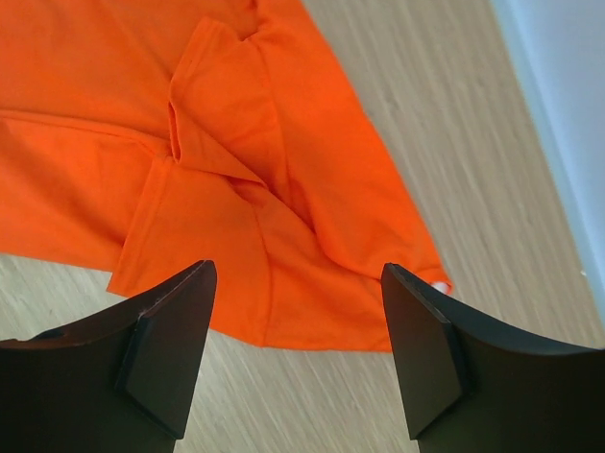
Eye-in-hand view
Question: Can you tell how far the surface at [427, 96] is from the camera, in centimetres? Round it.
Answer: 38 cm

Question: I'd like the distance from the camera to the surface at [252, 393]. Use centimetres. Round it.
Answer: 34 cm

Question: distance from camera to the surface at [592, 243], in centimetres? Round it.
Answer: 46 cm

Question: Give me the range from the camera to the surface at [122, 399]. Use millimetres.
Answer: 76 mm

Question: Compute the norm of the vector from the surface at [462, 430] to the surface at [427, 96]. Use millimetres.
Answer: 366 mm

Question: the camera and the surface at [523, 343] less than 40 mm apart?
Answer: No

